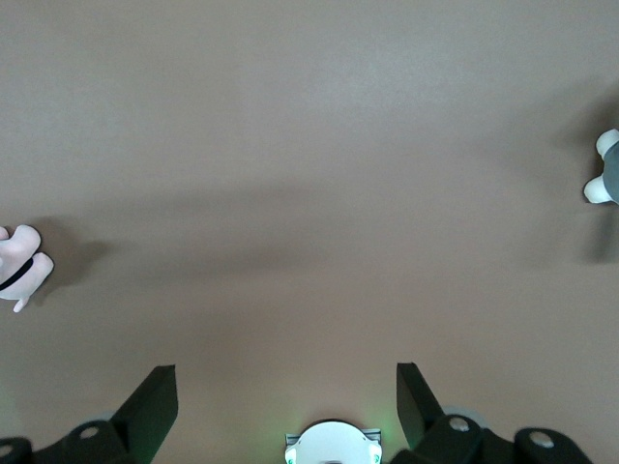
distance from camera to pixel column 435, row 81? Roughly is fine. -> Approximately 22 inches.
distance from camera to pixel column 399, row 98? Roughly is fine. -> Approximately 22 inches.
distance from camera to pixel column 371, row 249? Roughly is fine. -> Approximately 25 inches.
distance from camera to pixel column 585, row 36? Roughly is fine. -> Approximately 21 inches.
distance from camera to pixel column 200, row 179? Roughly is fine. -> Approximately 24 inches.
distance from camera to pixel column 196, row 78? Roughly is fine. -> Approximately 22 inches.
